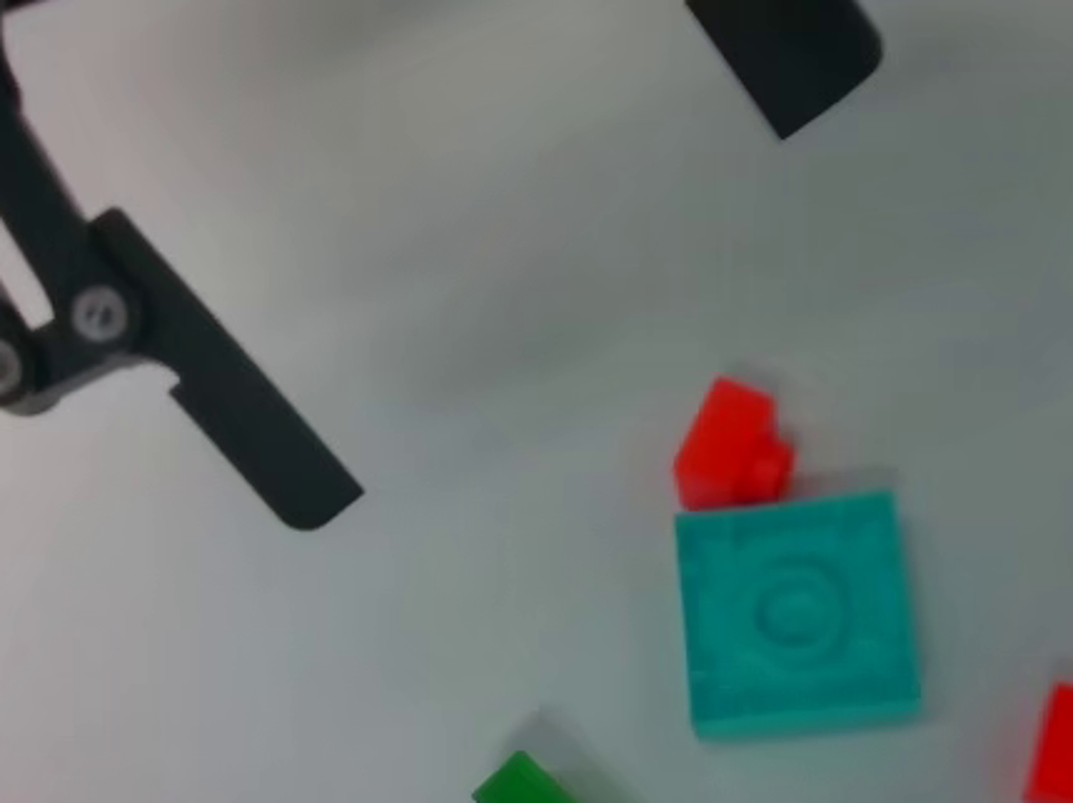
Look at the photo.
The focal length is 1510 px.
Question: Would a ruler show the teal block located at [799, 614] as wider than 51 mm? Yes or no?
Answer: no

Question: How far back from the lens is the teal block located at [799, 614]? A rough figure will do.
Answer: approx. 212 mm

